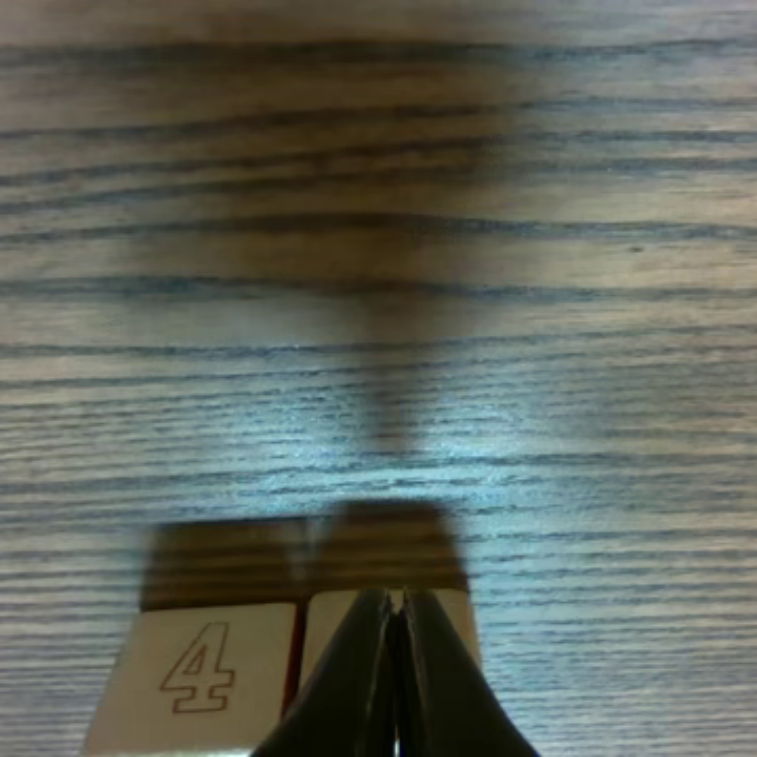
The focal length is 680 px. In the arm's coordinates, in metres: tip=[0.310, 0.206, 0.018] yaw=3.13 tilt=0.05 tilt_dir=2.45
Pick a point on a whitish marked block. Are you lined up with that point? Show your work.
Whitish marked block: at (196, 690)
Spot straight below the gripper: (387, 514)
Gap right in the picture ≈ -0.031 m
Gap up in the picture ≈ -0.019 m
Picture right, in the arm's axes = (cos(yaw), sin(yaw)) = (cos(3.13), sin(3.13)) = (-1.000, 0.012)
Picture up, in the arm's axes = (-sin(yaw), cos(yaw)) = (-0.012, -1.000)
Move = gap right × picture right + gap up × picture up = -0.031 × (-1.000, 0.012) + (-0.019) × (-0.012, -1.000) = (0.031, 0.019) m
Target = tip + move = (0.310, 0.206) + (0.031, 0.019) = (0.341, 0.225) m
Length of the move = √(0.031² + 0.019²) = 0.036 m
Lined up (within 0.02 m)? 0.036 ≥ 0.02, so no
